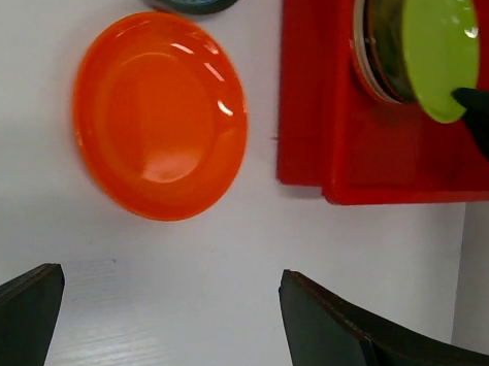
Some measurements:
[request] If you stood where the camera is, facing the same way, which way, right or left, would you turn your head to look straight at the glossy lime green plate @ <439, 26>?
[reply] right
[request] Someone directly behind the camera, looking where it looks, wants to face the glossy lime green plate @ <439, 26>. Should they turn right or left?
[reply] right
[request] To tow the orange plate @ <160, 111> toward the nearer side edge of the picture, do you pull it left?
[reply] yes
